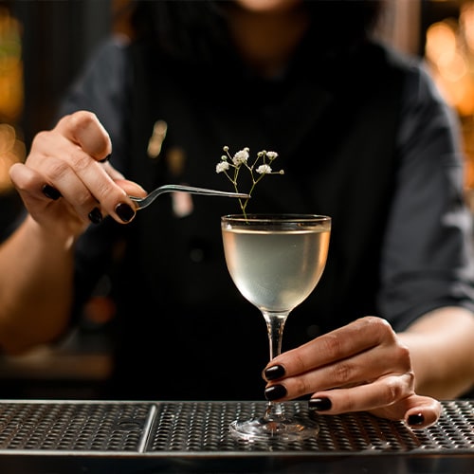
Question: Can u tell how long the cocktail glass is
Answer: Somewhere around 15.0 centimetres.

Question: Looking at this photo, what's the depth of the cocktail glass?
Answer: It's roughly 78.0 centimetres from the lens.

